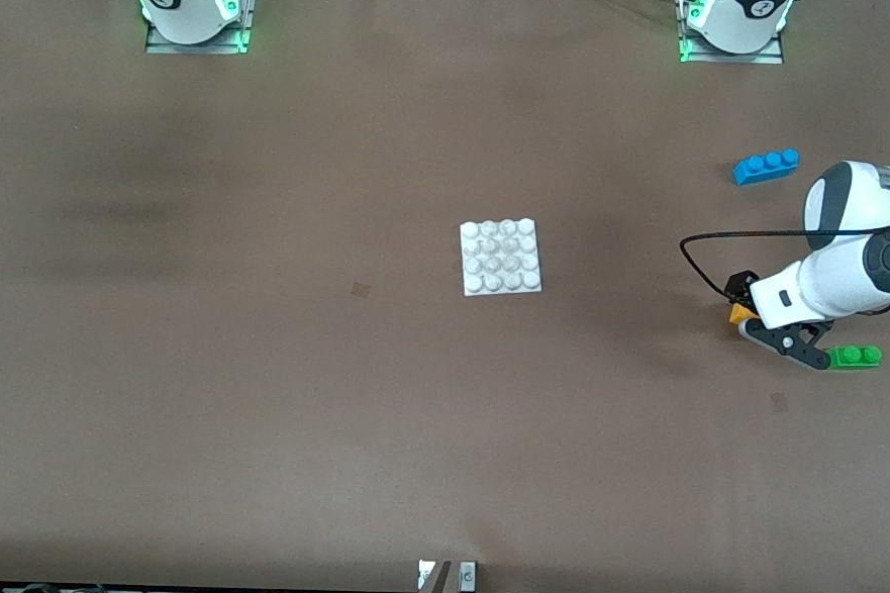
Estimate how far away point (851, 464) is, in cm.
101.5
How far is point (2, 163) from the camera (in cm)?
119.0
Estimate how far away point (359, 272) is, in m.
1.121
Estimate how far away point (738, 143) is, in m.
1.191
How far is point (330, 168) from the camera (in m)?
1.186
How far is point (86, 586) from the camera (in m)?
0.961
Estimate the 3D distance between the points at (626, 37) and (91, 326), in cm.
109.4
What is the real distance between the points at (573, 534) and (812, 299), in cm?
47.9
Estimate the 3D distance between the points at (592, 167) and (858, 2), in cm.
65.5
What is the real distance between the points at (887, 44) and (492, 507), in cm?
113.6
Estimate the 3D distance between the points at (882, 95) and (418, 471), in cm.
108.7
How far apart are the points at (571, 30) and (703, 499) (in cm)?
87.2
